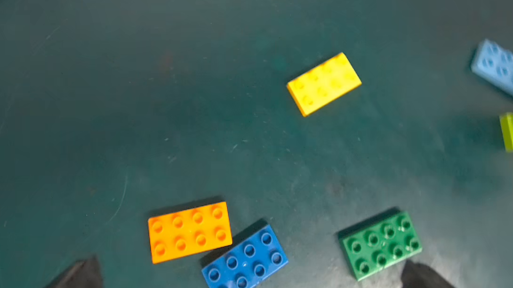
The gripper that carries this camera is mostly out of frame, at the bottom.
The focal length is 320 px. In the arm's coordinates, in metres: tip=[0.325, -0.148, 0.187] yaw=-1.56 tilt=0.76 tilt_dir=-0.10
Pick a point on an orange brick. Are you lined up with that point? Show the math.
Orange brick: pixel (188, 232)
Spot straight below the gripper: (231, 235)
Error right in the image ≈ -0.036 m
Error up in the image ≈ 0.002 m
Image right, in the arm's axes = (cos(yaw), sin(yaw)) = (cos(-1.56), sin(-1.56)) = (0.011, -1.000)
Image up, in the arm's axes = (-sin(yaw), cos(yaw)) = (1.000, 0.011)
Move = error right · image right + error up · image up = -0.036 · (0.011, -1.000) + 0.002 · (1.000, 0.011) = (0.002, 0.036) m
Goal = tip + move = (0.325, -0.148) + (0.002, 0.036) = (0.327, -0.112) m
Distance to move = √(0.002² + 0.036²) = 0.036 m
Lined up (within 0.02 m)? 0.036 ≥ 0.02, so no
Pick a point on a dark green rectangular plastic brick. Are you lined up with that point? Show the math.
Dark green rectangular plastic brick: pixel (383, 244)
Spot straight below the gripper: (231, 235)
Error right in the image ≈ 0.128 m
Error up in the image ≈ -0.008 m
Image right, in the arm's axes = (cos(yaw), sin(yaw)) = (cos(-1.56), sin(-1.56)) = (0.011, -1.000)
Image up, in the arm's axes = (-sin(yaw), cos(yaw)) = (1.000, 0.011)
Move = error right · image right + error up · image up = 0.128 · (0.011, -1.000) + (-0.008) · (1.000, 0.011) = (-0.007, -0.128) m
Goal = tip + move = (0.325, -0.148) + (-0.007, -0.128) = (0.318, -0.276) m
Distance to move = √((-0.007)² + (-0.128)²) = 0.128 m
Lined up (within 0.02 m)? 0.128 ≥ 0.02, so no
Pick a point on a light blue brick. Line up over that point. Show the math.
Light blue brick: pixel (499, 66)
Spot straight below the gripper: (231, 235)
Error right in the image ≈ 0.269 m
Error up in the image ≈ 0.147 m
Image right, in the arm's axes = (cos(yaw), sin(yaw)) = (cos(-1.56), sin(-1.56)) = (0.011, -1.000)
Image up, in the arm's axes = (-sin(yaw), cos(yaw)) = (1.000, 0.011)
Move = error right · image right + error up · image up = 0.269 · (0.011, -1.000) + 0.147 · (1.000, 0.011) = (0.150, -0.267) m
Goal = tip + move = (0.325, -0.148) + (0.150, -0.267) = (0.475, -0.415) m
Distance to move = √(0.150² + (-0.267)²) = 0.306 m
Already lined up (within 0.02 m)? 0.306 ≥ 0.02, so no
